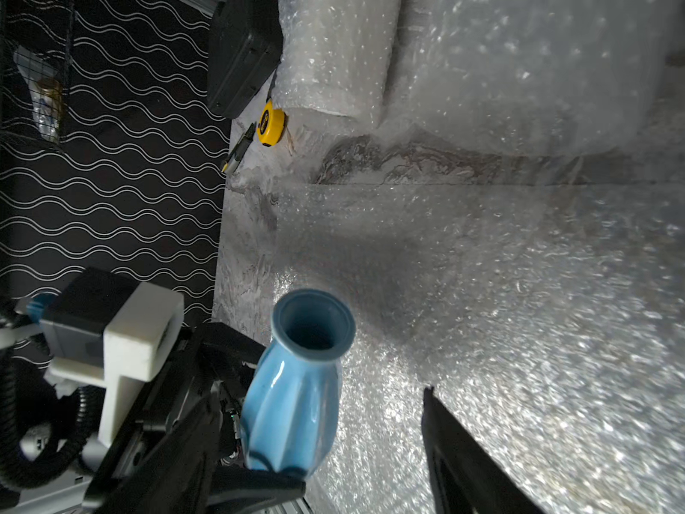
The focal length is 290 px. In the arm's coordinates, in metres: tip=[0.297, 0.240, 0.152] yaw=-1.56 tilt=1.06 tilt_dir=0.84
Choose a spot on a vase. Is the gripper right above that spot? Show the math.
Vase: at (291, 400)
Spot straight below the gripper: (506, 364)
Offset right in the picture: about -0.058 m
Offset up in the picture: about -0.013 m
Picture right, in the arm's axes = (cos(yaw), sin(yaw)) = (cos(-1.56), sin(-1.56)) = (0.011, -1.000)
Picture up, in the arm's axes = (-sin(yaw), cos(yaw)) = (1.000, 0.011)
Move = offset right * picture right + offset up * picture up = -0.058 * (0.011, -1.000) + (-0.013) * (1.000, 0.011) = (-0.014, 0.058) m
Goal = tip + move = (0.297, 0.240) + (-0.014, 0.058) = (0.283, 0.298) m
Distance to move = sqrt((-0.014)^2 + 0.058^2) = 0.060 m
Lined up (within 0.02 m)? 0.060 >= 0.02, so no
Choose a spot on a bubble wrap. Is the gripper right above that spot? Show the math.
Bubble wrap: at (559, 302)
Spot straight below the gripper: (506, 364)
Offset right in the picture: about 0.030 m
Offset up in the picture: about 0.036 m
Picture right, in the arm's axes = (cos(yaw), sin(yaw)) = (cos(-1.56), sin(-1.56)) = (0.011, -1.000)
Picture up, in the arm's axes = (-sin(yaw), cos(yaw)) = (1.000, 0.011)
Move = offset right * picture right + offset up * picture up = 0.030 * (0.011, -1.000) + 0.036 * (1.000, 0.011) = (0.036, -0.030) m
Goal = tip + move = (0.297, 0.240) + (0.036, -0.030) = (0.333, 0.210) m
Distance to move = sqrt(0.036^2 + (-0.030)^2) = 0.047 m
Lined up (within 0.02 m)? 0.047 >= 0.02, so no
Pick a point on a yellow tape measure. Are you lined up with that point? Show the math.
Yellow tape measure: at (271, 124)
Spot straight below the gripper: (506, 364)
Offset right in the picture: about -0.277 m
Offset up in the picture: about 0.276 m
Picture right, in the arm's axes = (cos(yaw), sin(yaw)) = (cos(-1.56), sin(-1.56)) = (0.011, -1.000)
Picture up, in the arm's axes = (-sin(yaw), cos(yaw)) = (1.000, 0.011)
Move = offset right * picture right + offset up * picture up = -0.277 * (0.011, -1.000) + 0.276 * (1.000, 0.011) = (0.273, 0.280) m
Goal = tip + move = (0.297, 0.240) + (0.273, 0.280) = (0.570, 0.520) m
Distance to move = sqrt(0.273^2 + 0.280^2) = 0.391 m
Lined up (within 0.02 m)? 0.391 >= 0.02, so no
